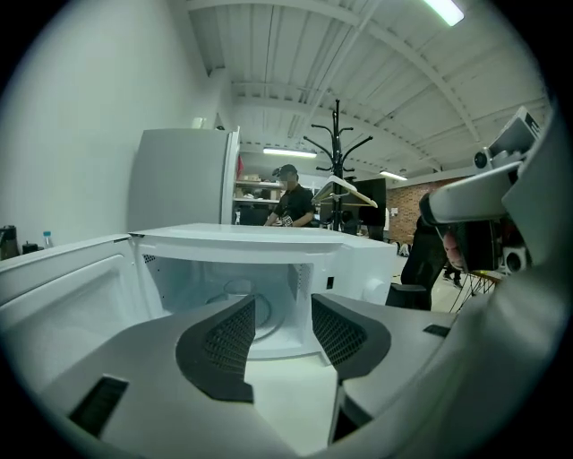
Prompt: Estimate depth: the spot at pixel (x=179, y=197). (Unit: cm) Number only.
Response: 53

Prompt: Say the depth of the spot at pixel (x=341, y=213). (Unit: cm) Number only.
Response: 70

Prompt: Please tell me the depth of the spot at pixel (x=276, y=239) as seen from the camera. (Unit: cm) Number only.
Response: 19

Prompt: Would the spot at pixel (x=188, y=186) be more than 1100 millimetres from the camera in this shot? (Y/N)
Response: N

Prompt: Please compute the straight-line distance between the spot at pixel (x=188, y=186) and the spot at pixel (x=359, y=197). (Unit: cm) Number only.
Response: 83

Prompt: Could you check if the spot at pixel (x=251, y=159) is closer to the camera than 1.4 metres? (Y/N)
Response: N

